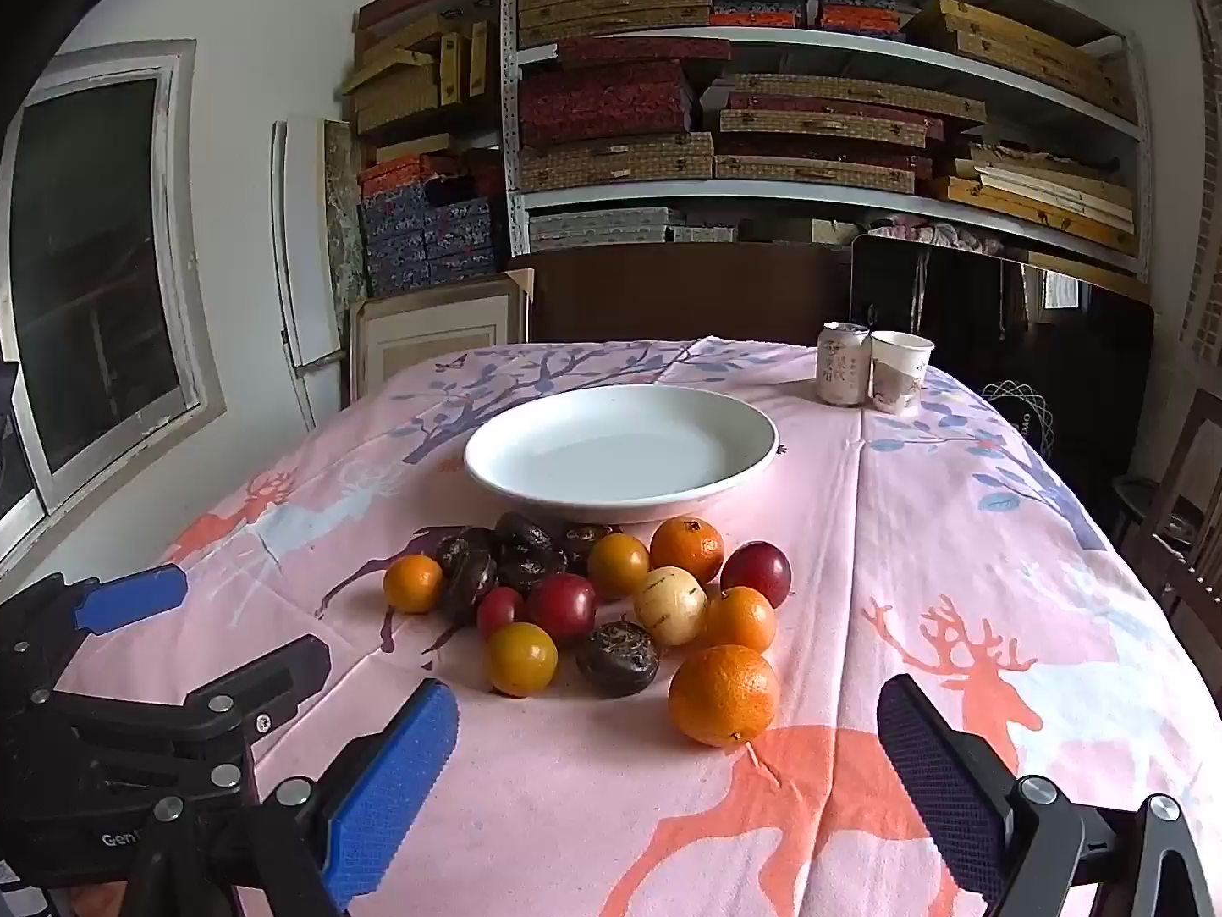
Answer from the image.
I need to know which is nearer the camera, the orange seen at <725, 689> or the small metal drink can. The orange
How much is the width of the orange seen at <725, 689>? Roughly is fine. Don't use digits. Four centimetres
